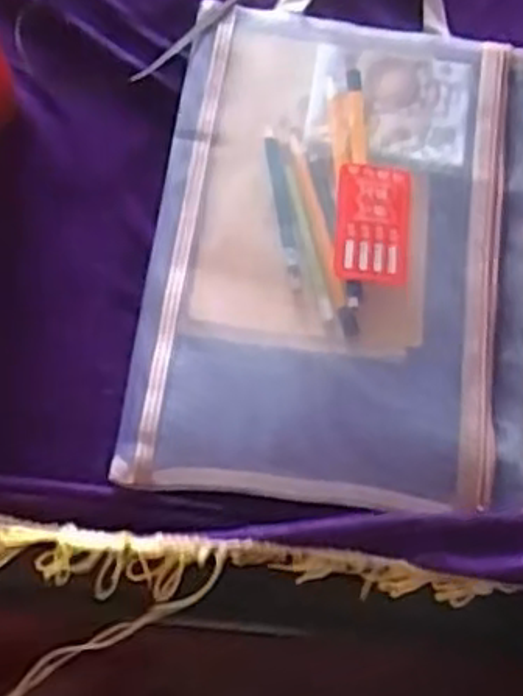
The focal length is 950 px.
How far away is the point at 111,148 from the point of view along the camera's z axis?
1.971 feet

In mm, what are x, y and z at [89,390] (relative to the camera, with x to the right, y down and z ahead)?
(-97, 24, 543)

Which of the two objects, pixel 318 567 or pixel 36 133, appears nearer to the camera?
pixel 318 567

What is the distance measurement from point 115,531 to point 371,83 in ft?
1.04

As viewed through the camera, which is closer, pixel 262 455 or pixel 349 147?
pixel 262 455

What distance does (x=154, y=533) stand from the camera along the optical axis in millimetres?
510

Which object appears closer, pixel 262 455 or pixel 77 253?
pixel 262 455

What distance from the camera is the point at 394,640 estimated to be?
0.53m

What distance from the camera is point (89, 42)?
62.7 cm

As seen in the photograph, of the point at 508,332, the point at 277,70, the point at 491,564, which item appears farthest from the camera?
the point at 277,70

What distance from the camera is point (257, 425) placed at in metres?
0.53

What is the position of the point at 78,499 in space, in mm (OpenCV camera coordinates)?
(-98, 81, 516)

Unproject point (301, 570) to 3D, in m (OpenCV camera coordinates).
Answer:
(0.021, 0.118, 0.505)

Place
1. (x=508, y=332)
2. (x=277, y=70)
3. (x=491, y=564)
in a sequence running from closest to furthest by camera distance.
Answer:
(x=491, y=564) < (x=508, y=332) < (x=277, y=70)

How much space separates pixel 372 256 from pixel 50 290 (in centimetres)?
19.5

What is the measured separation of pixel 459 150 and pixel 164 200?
0.19 metres

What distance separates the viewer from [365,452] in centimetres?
52.6

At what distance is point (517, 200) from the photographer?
0.58 metres

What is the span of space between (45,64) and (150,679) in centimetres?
38.7

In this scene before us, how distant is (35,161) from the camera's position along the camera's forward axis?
60.9 centimetres

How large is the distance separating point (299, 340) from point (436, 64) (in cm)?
20.6

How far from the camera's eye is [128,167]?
1.949 feet

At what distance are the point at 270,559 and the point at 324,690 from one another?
100mm
